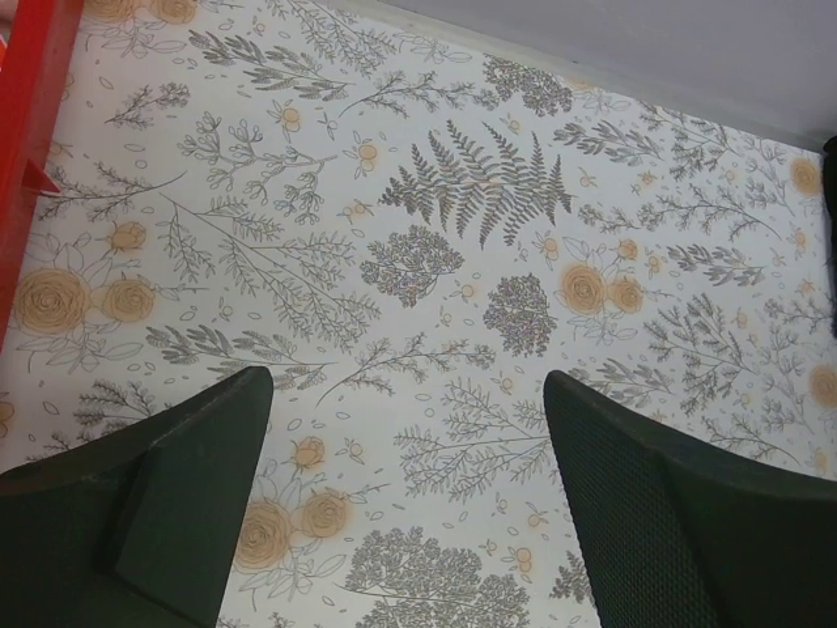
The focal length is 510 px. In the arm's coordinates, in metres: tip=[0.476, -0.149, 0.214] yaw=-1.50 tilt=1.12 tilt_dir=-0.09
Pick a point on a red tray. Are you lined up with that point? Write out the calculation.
Red tray: pixel (26, 131)
Going straight down, the gripper lands at: (310, 407)
Gap right in the image ≈ -0.148 m
Gap up in the image ≈ 0.121 m
Image right, in the arm's axes = (cos(yaw), sin(yaw)) = (cos(-1.50), sin(-1.50)) = (0.071, -0.997)
Image up, in the arm's axes = (-sin(yaw), cos(yaw)) = (0.997, 0.071)
Move = gap right × image right + gap up × image up = -0.148 × (0.071, -0.997) + 0.121 × (0.997, 0.071) = (0.110, 0.156) m
Goal = tip + move = (0.476, -0.149) + (0.110, 0.156) = (0.586, 0.007) m
Distance to move = √(0.110² + 0.156²) = 0.191 m
Lined up (within 0.02 m)? 0.191 ≥ 0.02, so no
